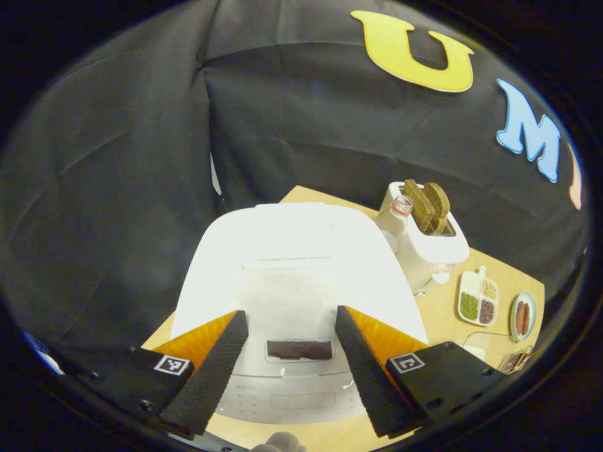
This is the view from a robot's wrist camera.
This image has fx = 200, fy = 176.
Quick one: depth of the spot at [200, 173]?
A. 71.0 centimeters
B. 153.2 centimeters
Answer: A
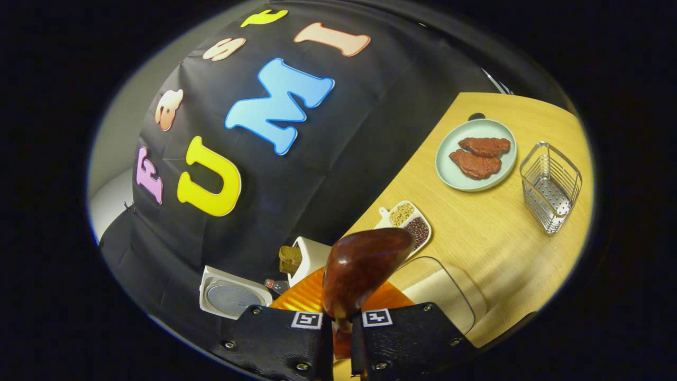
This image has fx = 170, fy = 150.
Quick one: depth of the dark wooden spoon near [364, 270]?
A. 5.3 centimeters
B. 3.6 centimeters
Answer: A
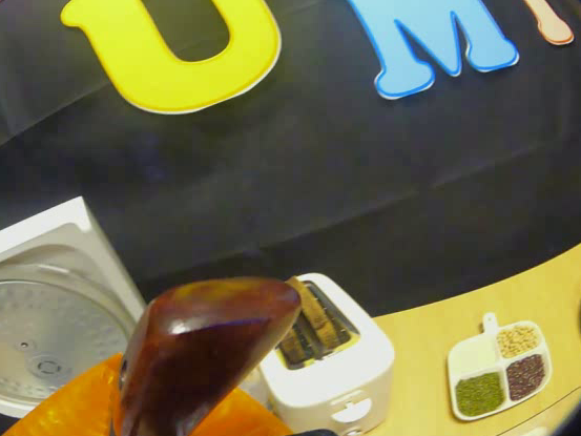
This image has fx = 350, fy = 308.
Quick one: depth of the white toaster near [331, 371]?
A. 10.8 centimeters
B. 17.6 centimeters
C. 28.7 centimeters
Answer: C
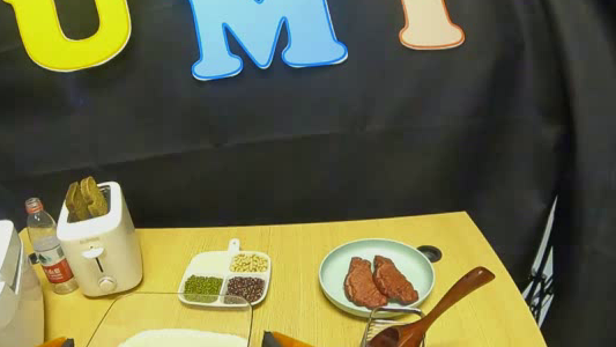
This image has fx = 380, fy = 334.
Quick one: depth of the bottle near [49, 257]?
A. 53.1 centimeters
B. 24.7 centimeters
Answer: A
